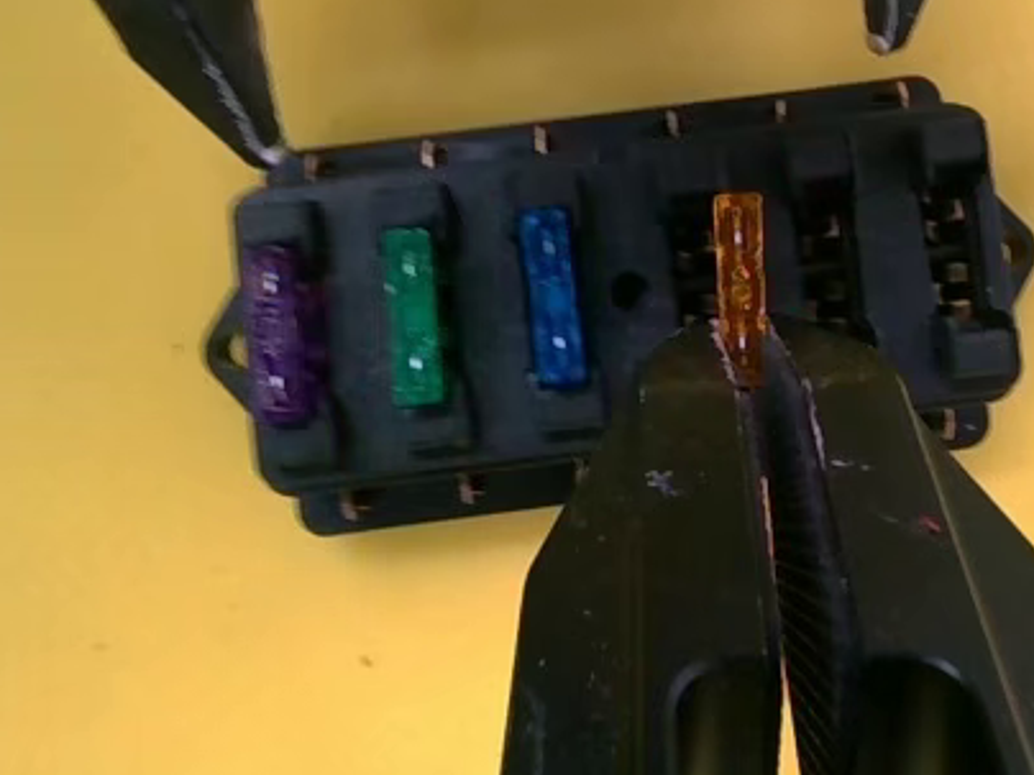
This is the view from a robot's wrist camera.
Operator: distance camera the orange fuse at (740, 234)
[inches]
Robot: roughly 4.3 inches
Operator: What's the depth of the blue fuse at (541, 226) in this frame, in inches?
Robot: roughly 4.6 inches
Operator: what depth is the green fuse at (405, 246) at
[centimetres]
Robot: roughly 11.8 centimetres
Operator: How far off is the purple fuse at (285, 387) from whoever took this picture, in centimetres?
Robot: roughly 11.6 centimetres
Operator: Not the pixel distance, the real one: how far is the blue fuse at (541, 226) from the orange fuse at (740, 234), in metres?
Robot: roughly 0.025 metres
